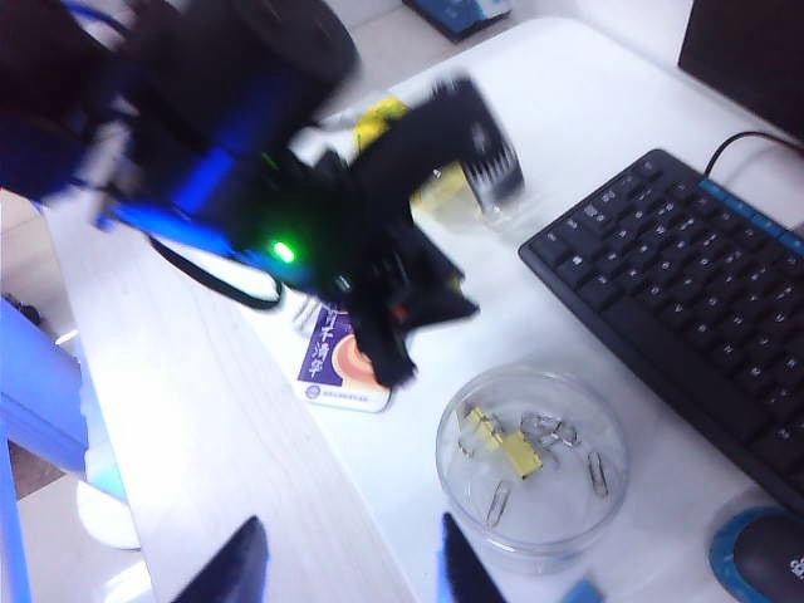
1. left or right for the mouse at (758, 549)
right
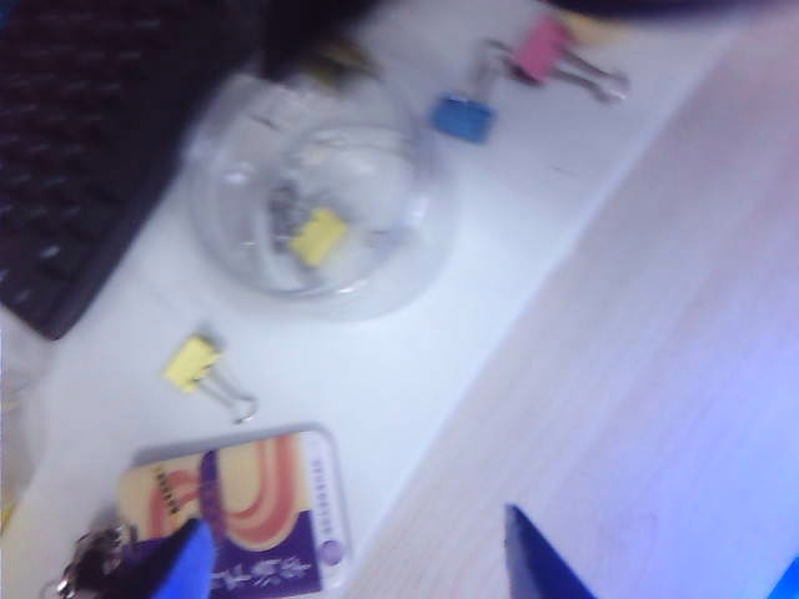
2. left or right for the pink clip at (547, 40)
right
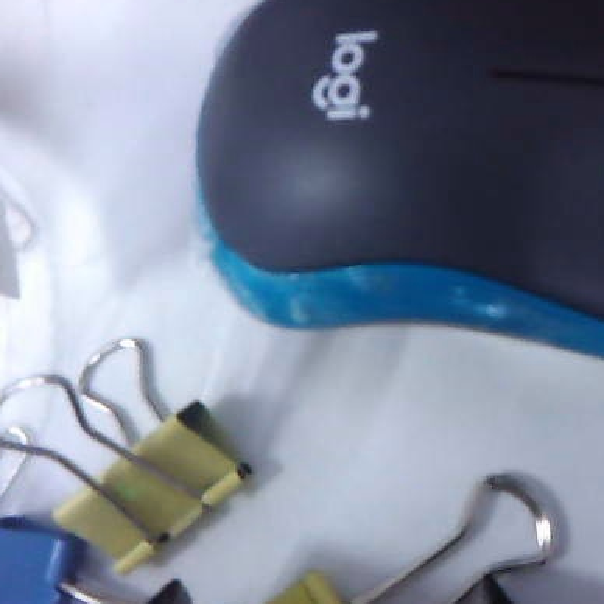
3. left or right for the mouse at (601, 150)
right
